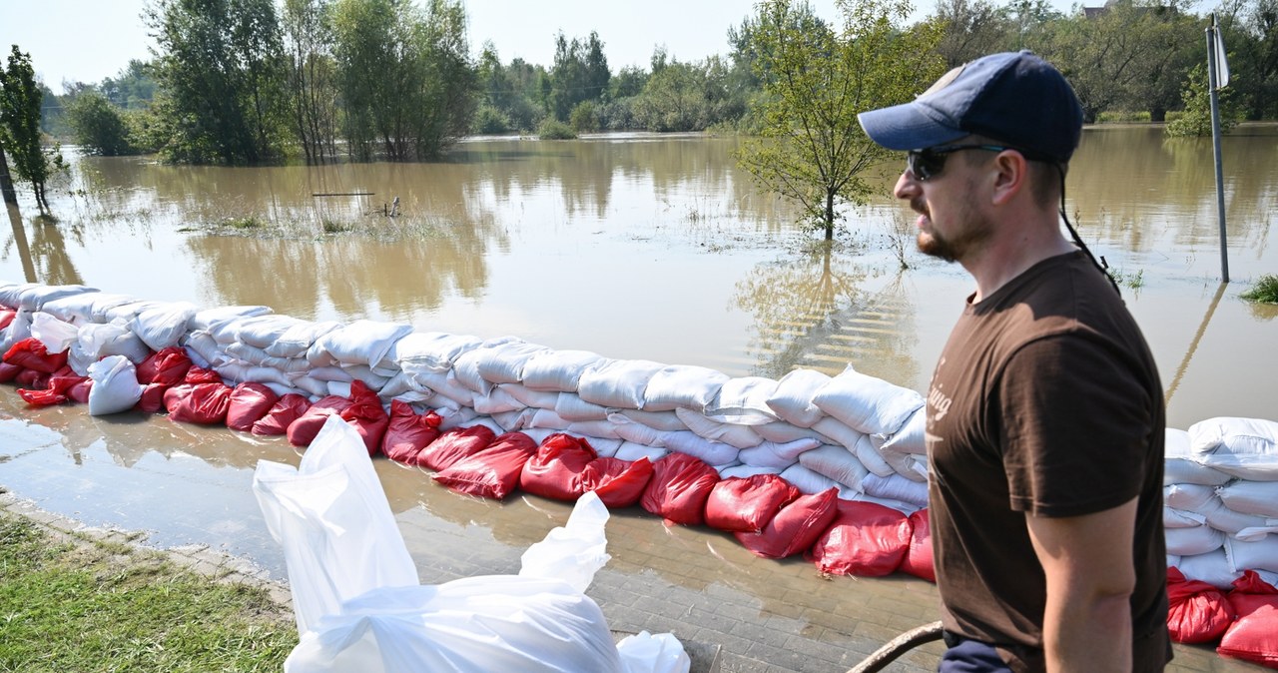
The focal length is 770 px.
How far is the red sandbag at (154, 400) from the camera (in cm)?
546.9
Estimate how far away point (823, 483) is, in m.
3.705
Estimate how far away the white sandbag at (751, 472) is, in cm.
382.2
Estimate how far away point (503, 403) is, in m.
4.543
